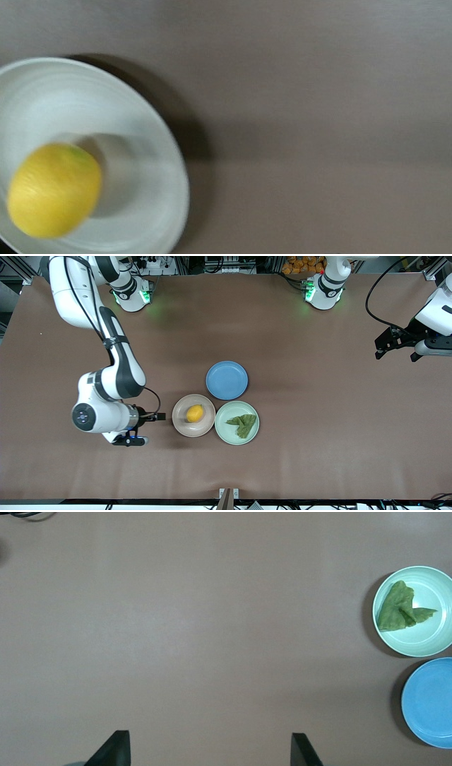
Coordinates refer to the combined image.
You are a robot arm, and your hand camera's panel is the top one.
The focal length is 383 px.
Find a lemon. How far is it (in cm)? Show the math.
Pixel: (55, 190)
Opposite edges: (23, 232), (84, 151)
Apparent size = √((84 - 23)² + (232 - 151)²) = 101 px
True size ≈ 7.1 cm
Distance = focal length × true size / apparent size = 383 × 7.1 / 101 = 26.9 cm
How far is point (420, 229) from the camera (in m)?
0.291
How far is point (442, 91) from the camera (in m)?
0.256
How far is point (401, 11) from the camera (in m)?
0.245
